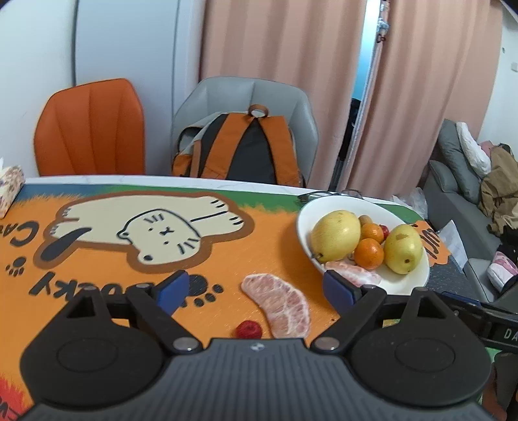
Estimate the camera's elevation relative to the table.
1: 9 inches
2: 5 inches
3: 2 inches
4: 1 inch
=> 1
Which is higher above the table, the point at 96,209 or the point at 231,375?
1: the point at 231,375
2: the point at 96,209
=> 1
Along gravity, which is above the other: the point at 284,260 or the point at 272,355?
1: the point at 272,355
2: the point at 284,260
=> 1
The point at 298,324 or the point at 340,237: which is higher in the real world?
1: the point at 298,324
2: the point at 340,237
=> 2
